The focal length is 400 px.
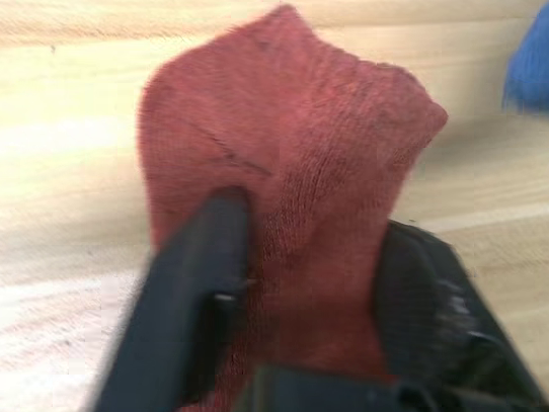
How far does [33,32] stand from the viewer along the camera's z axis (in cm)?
11.5

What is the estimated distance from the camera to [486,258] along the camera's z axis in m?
0.117

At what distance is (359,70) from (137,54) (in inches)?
2.65

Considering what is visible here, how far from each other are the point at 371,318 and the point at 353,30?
0.092 metres

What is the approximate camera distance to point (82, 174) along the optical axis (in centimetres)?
10.9

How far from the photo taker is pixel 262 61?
9.2 centimetres

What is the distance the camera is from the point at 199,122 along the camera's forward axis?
9.2 centimetres

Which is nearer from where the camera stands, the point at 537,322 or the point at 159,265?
the point at 159,265

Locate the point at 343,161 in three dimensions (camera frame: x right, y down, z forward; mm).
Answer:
(15, -10, 85)

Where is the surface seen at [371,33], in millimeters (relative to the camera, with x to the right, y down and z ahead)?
(32, -57, 129)

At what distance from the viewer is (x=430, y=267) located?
73mm

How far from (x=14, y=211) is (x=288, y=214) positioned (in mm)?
75

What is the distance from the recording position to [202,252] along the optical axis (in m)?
0.068

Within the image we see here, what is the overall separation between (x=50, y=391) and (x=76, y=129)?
0.068 metres

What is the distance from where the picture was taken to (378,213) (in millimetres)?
89

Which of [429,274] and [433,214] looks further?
[433,214]

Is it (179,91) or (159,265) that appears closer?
(159,265)

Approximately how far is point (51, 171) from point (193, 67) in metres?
0.050

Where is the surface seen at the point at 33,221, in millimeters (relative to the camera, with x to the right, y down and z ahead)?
(-64, 4, 106)

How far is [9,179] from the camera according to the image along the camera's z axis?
0.355 ft

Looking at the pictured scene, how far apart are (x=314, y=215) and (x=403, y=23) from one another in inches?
3.31
